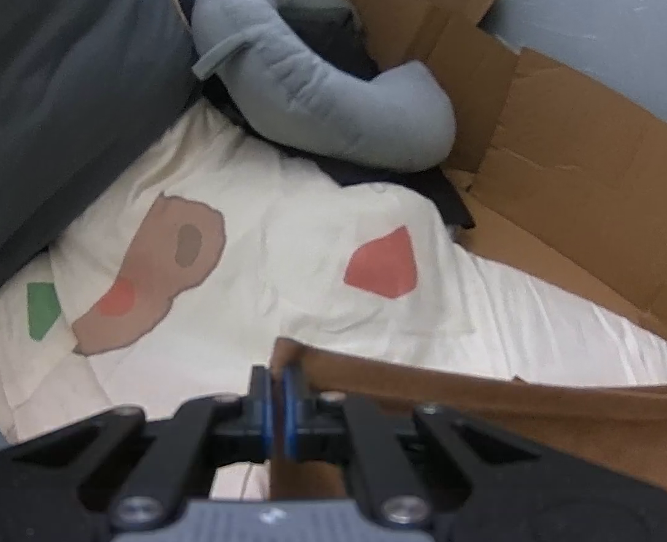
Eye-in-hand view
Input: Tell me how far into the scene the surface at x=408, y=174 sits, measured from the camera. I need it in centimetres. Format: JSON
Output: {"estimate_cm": 43.7}
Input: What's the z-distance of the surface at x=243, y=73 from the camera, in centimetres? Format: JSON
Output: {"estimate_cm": 34.2}
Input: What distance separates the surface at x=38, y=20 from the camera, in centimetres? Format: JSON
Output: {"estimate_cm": 23.5}
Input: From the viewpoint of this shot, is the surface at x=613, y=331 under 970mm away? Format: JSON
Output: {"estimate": true}
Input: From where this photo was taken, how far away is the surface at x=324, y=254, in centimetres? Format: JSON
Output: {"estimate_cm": 34.6}
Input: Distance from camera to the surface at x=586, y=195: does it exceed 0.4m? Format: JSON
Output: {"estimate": true}
